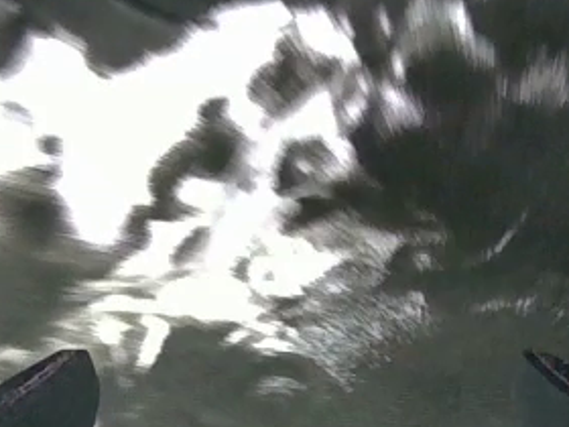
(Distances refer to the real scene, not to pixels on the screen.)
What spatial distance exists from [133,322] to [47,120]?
0.165 ft

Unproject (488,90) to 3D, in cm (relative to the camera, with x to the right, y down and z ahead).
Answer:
(3.9, -2.3, 15.4)

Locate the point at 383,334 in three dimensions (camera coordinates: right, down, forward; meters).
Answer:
(0.022, 0.027, 0.177)

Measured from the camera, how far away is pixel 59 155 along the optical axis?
0.18m

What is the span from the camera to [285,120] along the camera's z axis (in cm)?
16.4

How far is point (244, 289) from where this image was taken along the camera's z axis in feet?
0.59

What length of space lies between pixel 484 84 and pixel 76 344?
0.372 ft

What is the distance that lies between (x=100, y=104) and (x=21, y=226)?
38mm

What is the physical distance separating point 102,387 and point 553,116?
12.3cm

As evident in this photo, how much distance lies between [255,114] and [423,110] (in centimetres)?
3.4

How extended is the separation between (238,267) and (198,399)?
38 millimetres

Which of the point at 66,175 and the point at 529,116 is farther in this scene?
the point at 66,175

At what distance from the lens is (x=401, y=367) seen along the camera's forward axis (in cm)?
17.9

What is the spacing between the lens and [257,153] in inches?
6.62

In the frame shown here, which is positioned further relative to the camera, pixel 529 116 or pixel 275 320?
pixel 275 320

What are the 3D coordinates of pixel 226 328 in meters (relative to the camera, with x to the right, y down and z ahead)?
(-0.013, 0.027, 0.185)

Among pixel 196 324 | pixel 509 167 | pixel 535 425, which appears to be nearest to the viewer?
pixel 535 425

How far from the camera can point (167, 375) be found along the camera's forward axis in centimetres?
19.3

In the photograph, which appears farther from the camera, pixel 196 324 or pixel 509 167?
pixel 196 324

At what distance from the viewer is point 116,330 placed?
0.19 meters

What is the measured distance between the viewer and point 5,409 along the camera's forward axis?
4.37 inches

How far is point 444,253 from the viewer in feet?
0.55

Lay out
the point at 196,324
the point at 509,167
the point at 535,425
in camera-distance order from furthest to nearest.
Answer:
the point at 196,324 → the point at 509,167 → the point at 535,425
